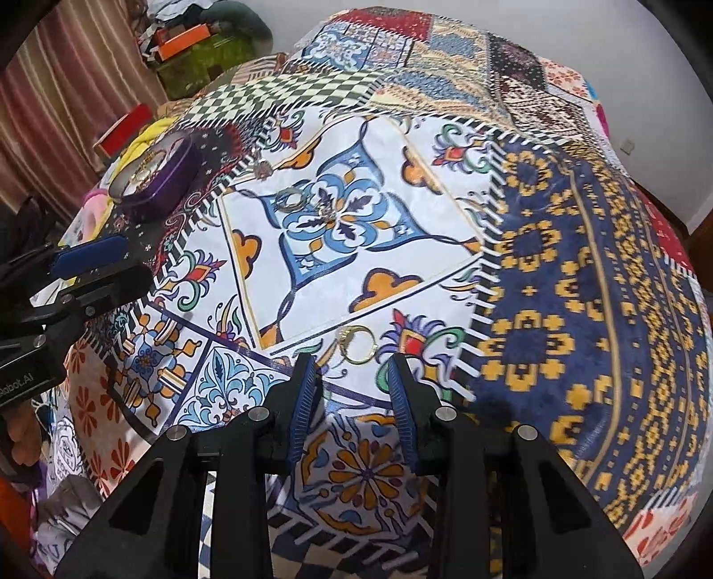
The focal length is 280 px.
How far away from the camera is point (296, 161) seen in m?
0.20

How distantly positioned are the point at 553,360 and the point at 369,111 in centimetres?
21.5

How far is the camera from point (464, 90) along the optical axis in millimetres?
266

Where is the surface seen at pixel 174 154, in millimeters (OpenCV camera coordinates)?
(-150, -121, 180)

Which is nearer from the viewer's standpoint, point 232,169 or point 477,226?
point 477,226

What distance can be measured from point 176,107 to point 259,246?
95.5 cm

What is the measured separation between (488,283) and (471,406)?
71 mm

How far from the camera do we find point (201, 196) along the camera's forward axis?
0.643 ft

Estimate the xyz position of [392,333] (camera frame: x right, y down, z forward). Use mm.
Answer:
(23, 19, 136)

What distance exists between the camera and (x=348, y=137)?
0.594 ft

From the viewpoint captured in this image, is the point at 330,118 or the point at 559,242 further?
the point at 330,118

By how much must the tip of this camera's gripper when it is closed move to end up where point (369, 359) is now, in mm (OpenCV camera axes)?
(10, -5, 1)

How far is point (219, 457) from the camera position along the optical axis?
5.8 centimetres

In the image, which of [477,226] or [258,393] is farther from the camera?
[477,226]

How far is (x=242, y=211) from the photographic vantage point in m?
0.18

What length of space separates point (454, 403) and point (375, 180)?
14.6 centimetres

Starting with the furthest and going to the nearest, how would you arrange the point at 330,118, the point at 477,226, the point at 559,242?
the point at 330,118
the point at 477,226
the point at 559,242

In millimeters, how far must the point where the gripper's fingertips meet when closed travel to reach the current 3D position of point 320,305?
38

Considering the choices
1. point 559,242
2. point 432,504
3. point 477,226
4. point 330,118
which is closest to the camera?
point 432,504

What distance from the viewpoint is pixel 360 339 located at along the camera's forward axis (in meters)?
0.14

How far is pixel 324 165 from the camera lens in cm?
18.5

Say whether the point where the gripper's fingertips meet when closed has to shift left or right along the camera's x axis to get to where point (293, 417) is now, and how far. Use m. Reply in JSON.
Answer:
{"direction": "left", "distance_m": 0.018}

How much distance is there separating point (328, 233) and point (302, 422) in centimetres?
11.7

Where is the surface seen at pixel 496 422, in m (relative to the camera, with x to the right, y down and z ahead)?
(0.055, 0.047, 0.083)

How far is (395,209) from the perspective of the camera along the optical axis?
17.1 centimetres

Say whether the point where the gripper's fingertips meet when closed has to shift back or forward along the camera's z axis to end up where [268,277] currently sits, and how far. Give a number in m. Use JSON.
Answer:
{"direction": "forward", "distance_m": 0.026}

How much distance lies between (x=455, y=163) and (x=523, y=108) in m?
0.39
